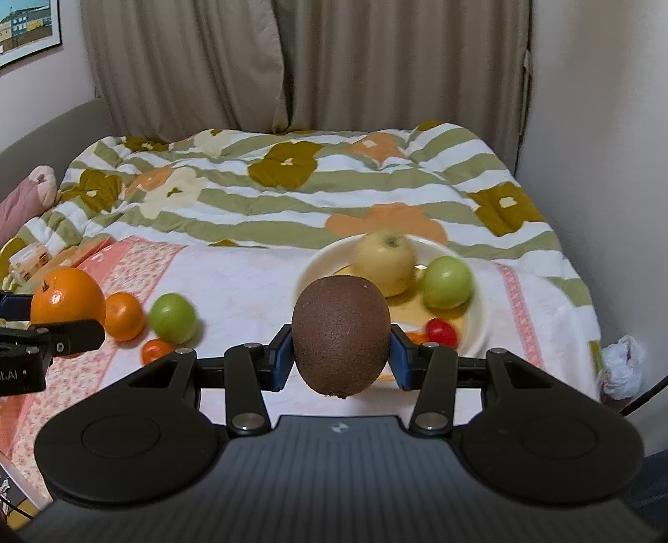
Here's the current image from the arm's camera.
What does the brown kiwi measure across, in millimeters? 40 millimetres
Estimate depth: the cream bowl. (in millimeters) 297 millimetres
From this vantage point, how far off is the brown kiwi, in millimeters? 117 millimetres
